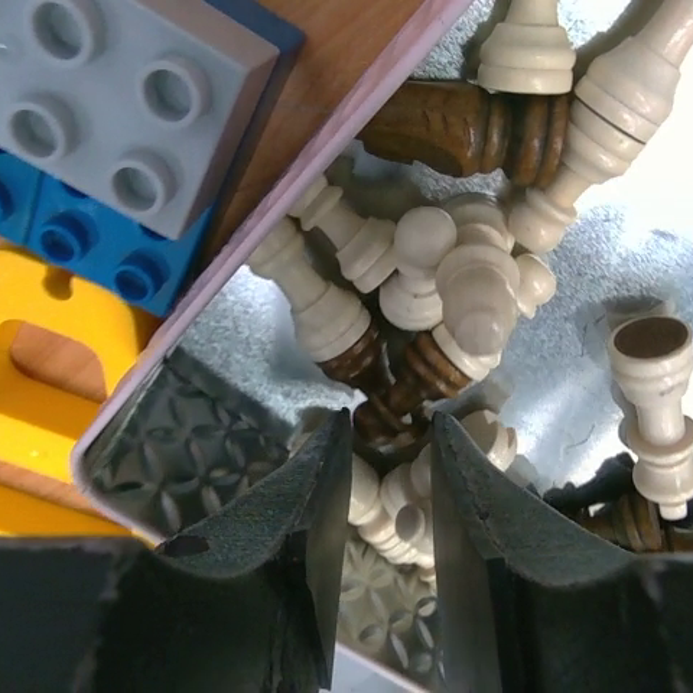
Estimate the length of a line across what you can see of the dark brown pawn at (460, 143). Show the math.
Actual size ≈ 1.5 cm
Edge pixels: (457, 176), (468, 85)
Apparent size = √((468 - 457)² + (176 - 85)²) = 92 px
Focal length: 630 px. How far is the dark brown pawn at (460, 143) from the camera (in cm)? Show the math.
Distance = focal length × actual size / apparent size = 630 × 1.5 / 92 = 10.3 cm
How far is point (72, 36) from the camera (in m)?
0.087
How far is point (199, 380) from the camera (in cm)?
16.5
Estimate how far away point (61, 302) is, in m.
0.141
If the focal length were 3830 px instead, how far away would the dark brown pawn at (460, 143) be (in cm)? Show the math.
Distance = focal length × actual size / apparent size = 3830 × 1.5 / 92 = 62.4 cm
